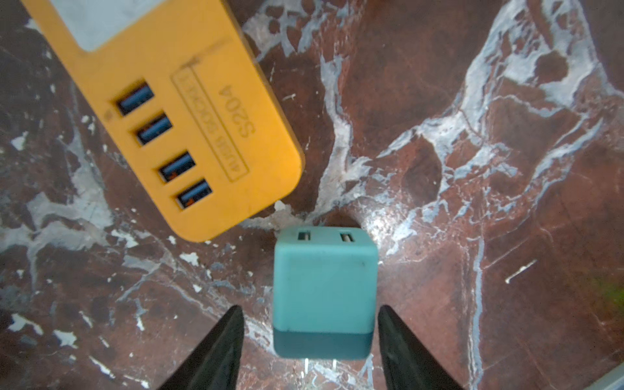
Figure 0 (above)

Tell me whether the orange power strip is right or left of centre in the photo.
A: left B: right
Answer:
A: left
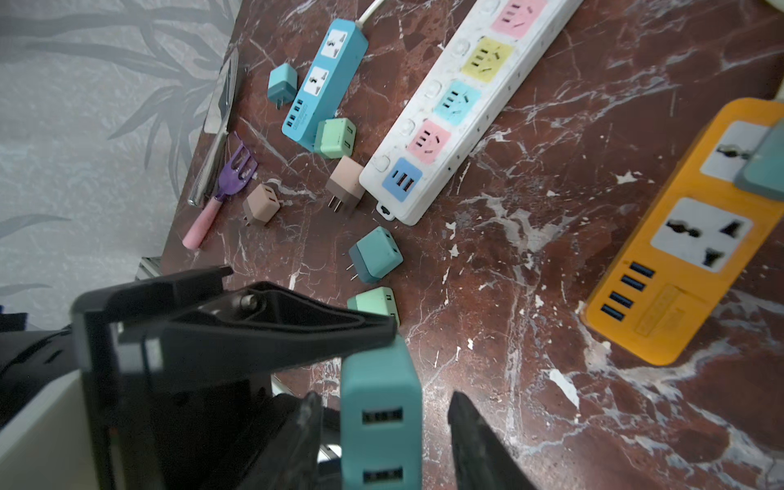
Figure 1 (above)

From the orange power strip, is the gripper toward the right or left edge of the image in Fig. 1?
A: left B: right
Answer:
A: left
